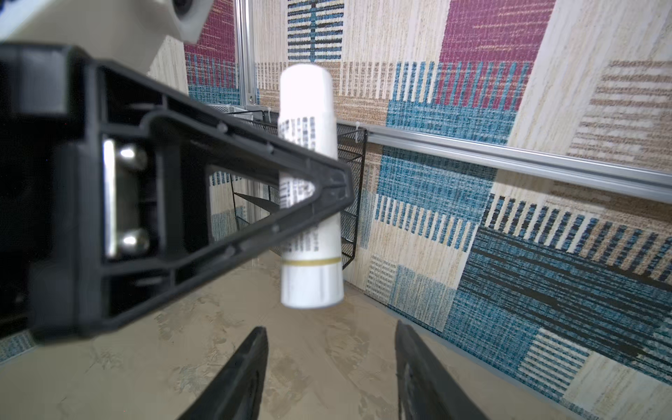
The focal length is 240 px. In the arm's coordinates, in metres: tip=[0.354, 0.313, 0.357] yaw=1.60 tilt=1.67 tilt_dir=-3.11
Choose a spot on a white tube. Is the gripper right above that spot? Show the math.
White tube: pixel (309, 102)
Where the gripper would land: (329, 342)
Error right in the picture ≈ -0.015 m
Error up in the picture ≈ 0.029 m
Picture right, in the arm's axes = (cos(yaw), sin(yaw)) = (cos(1.60), sin(1.60)) = (-0.029, 1.000)
Picture up, in the arm's axes = (-sin(yaw), cos(yaw)) = (-1.000, -0.029)
Move = error right × picture right + error up × picture up = -0.015 × (-0.029, 1.000) + 0.029 × (-1.000, -0.029) = (-0.029, -0.016) m
Goal = tip + move = (0.354, 0.313) + (-0.029, -0.016) = (0.325, 0.297) m
Length of the move = √((-0.029)² + (-0.016)²) = 0.033 m
Lined up (within 0.02 m)? 0.033 ≥ 0.02, so no
